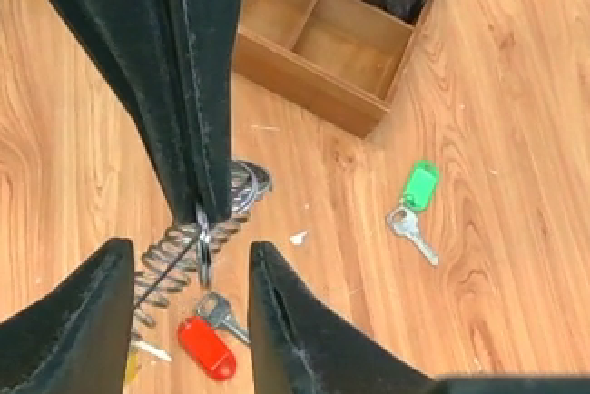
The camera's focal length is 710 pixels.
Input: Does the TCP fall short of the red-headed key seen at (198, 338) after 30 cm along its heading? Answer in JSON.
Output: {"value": false}
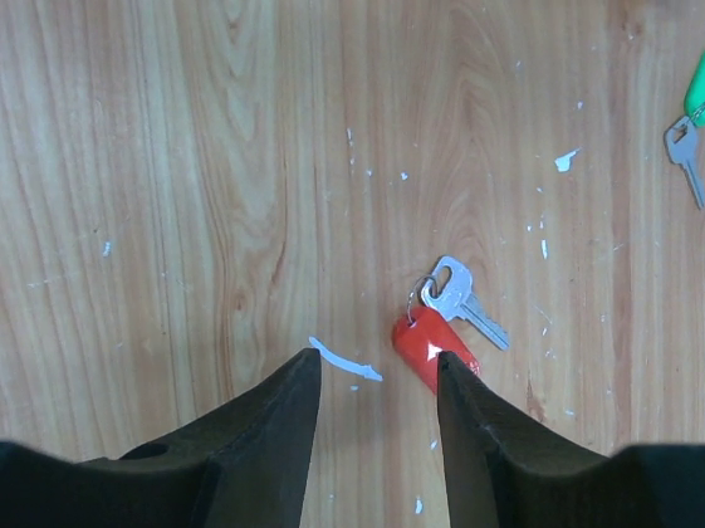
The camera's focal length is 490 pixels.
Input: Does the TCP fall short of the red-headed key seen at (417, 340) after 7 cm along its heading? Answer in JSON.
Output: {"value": false}
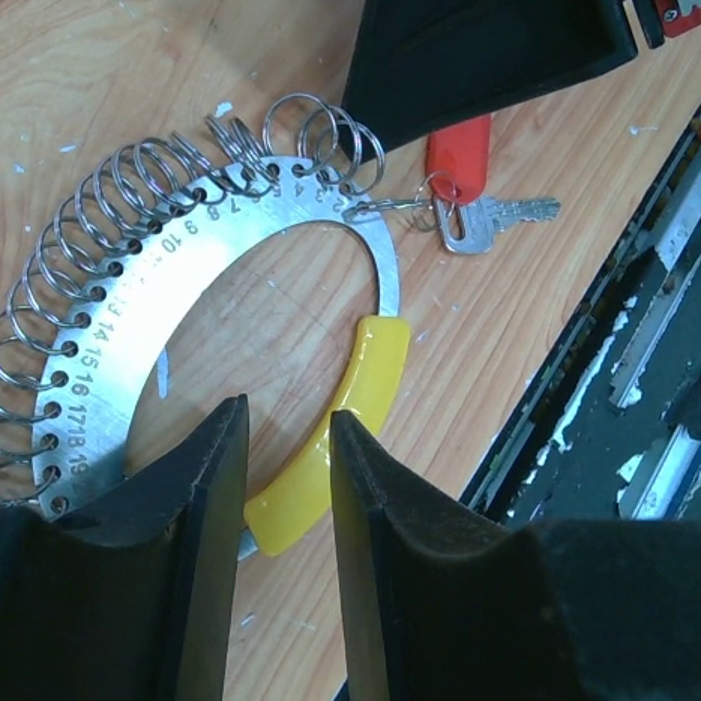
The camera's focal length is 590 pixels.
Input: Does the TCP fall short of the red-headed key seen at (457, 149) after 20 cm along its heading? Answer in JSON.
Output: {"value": false}
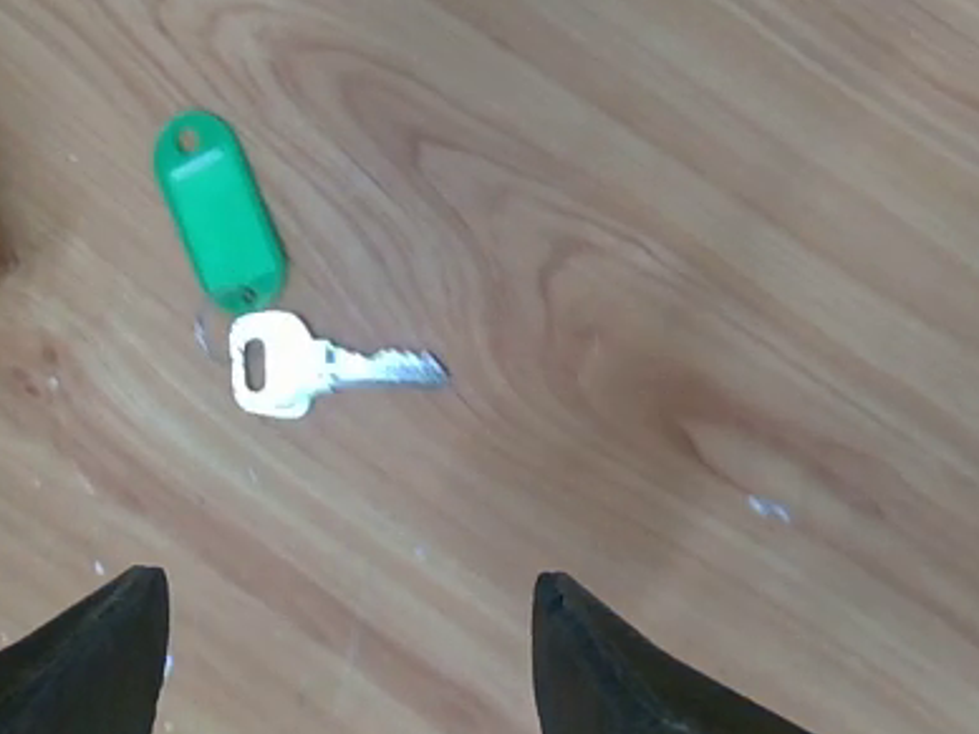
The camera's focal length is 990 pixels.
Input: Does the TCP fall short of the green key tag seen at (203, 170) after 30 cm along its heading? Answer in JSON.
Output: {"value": false}
